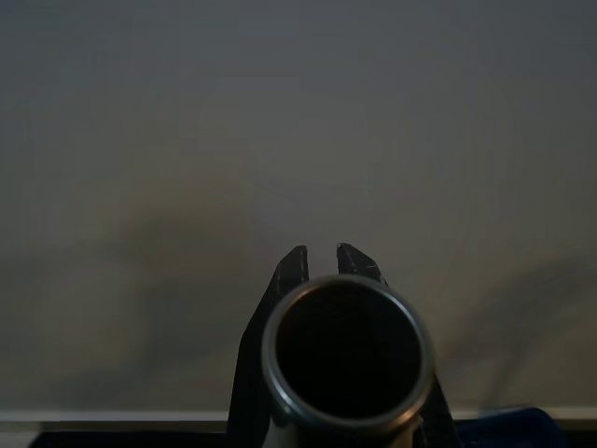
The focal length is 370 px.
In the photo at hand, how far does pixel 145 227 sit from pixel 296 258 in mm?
256

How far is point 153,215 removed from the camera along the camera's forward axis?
30.7cm

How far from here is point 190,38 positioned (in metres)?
0.24

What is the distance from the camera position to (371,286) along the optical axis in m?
0.07

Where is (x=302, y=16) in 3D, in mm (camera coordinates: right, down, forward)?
(2, -132, 235)

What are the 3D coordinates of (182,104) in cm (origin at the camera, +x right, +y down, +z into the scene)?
(-8.1, -8.4, 25.9)

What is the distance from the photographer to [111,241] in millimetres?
320

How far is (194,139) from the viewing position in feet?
0.89

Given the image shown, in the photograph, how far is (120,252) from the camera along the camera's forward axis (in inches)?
12.85

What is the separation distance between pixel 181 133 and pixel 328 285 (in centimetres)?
23.4

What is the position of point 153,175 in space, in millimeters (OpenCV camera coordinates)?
(-112, -38, 288)

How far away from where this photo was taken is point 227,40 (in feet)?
0.79

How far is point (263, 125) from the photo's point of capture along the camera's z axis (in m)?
0.27

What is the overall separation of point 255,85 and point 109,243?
0.19 m

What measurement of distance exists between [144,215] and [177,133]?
8.0cm

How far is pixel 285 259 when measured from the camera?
9.2 centimetres
